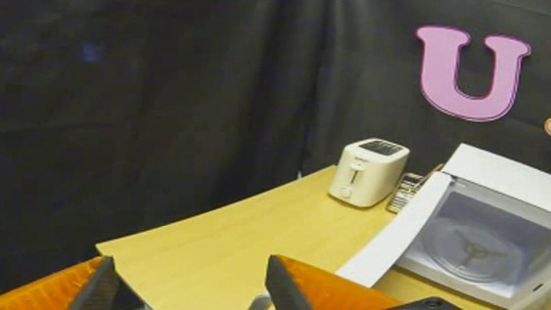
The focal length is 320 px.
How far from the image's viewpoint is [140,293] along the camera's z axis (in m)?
0.365

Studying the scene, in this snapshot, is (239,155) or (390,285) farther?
(239,155)

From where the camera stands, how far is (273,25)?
29.92 inches

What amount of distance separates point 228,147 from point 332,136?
34.5 cm

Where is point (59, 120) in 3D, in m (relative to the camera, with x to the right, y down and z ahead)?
(-0.400, -0.073, 0.480)

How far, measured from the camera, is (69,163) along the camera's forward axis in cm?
52.2

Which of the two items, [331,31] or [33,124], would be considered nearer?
[33,124]

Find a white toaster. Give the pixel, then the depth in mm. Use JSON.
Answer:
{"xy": [369, 172], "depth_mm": 679}

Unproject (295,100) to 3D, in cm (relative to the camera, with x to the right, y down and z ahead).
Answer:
(6.0, -17.5, 88.0)

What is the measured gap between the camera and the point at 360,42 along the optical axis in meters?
0.865

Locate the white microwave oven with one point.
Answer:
[522,234]

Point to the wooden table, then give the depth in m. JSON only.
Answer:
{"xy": [213, 258], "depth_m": 0.474}

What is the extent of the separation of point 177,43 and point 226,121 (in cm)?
24.9

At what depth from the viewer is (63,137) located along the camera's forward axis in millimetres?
496

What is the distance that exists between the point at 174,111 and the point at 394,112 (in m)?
0.597

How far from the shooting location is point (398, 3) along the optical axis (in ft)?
2.473

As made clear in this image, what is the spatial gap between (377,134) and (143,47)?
2.217 feet

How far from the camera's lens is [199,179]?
2.498ft

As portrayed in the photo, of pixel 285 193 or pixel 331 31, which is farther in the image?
pixel 331 31

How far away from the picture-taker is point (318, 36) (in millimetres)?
865
